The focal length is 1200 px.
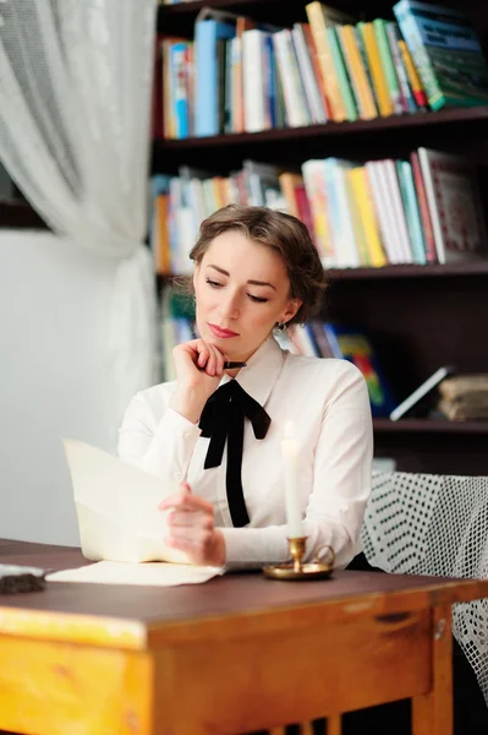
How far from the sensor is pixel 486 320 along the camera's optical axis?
3.25 metres

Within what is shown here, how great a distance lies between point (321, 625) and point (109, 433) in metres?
2.10

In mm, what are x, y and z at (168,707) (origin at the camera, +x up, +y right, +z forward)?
(-326, -73, 1156)

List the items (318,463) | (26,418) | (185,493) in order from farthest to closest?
1. (26,418)
2. (318,463)
3. (185,493)

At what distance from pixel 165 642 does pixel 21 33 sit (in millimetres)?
2169

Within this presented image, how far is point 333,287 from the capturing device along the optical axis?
3375 mm

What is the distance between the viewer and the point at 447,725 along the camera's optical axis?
151cm

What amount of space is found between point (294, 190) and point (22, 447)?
99 centimetres

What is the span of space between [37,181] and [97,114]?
29cm

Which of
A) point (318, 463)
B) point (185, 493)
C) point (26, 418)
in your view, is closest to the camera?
point (185, 493)

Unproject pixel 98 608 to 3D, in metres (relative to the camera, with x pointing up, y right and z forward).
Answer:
(-0.25, -0.15, 1.25)

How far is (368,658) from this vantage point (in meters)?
1.40

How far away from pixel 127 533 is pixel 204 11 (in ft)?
6.87

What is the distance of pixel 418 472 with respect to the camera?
10.8 feet

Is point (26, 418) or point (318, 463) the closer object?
point (318, 463)

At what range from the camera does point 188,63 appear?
3.40 m

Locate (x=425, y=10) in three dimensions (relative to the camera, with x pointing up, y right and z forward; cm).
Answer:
(90, 46, 303)

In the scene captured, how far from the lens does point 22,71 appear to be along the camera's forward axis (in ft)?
9.80

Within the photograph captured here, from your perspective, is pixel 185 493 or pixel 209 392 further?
pixel 209 392

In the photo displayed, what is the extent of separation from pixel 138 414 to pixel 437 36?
1443mm

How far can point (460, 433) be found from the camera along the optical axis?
314cm

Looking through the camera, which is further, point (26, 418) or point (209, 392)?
point (26, 418)

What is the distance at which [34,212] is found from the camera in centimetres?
312
